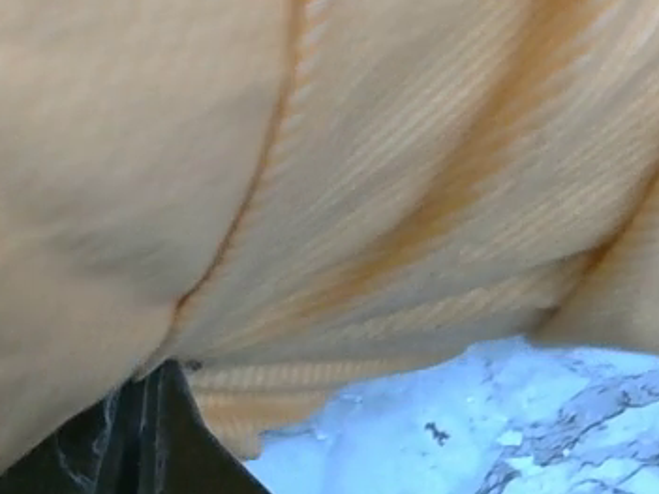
Operator: How far is pixel (85, 305) from where the picture was taken, in inches? No need to be exact.
Robot: 5 inches
Operator: Between pixel (545, 476) and pixel (68, 247), which is at greater depth?
Robot: pixel (545, 476)
Operator: What depth does the camera see pixel (599, 359) at, in inches? No need to be exact.
Robot: 12 inches
Operator: Tell me if pixel (509, 115) is beyond 3.4 inches from the camera. (Y/N)
Robot: Y
Operator: What's the range from the camera to pixel (628, 389), in inches? No need to be exact.
Robot: 12 inches
Operator: What's the distance from my viewpoint to pixel (474, 459), in inches? No need to be exact.
Robot: 11 inches
